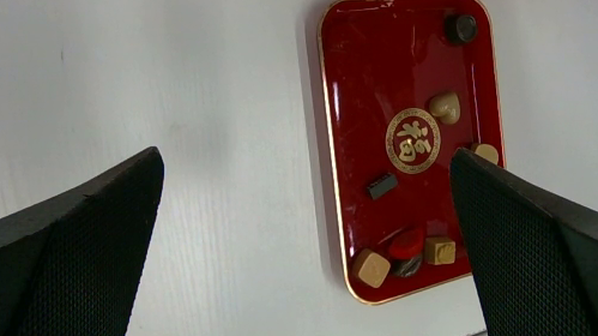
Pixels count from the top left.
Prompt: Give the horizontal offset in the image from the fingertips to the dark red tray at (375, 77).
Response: Right 5.3 centimetres

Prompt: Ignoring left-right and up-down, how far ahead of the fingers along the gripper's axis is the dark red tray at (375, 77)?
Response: About 18.1 centimetres

